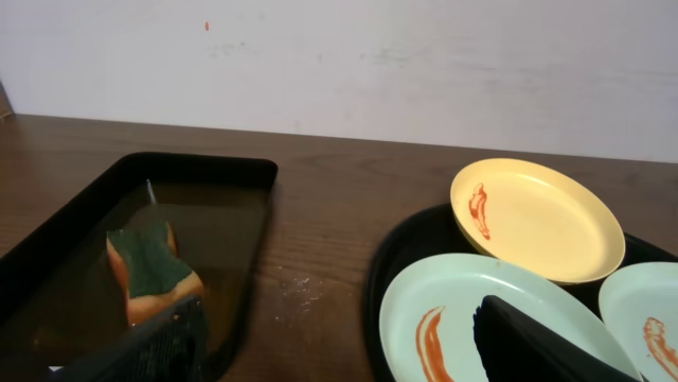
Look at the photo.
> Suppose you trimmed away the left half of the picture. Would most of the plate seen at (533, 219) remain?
yes
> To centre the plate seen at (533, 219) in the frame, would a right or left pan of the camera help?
right
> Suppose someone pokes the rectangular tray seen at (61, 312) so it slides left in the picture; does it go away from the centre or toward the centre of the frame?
away from the centre
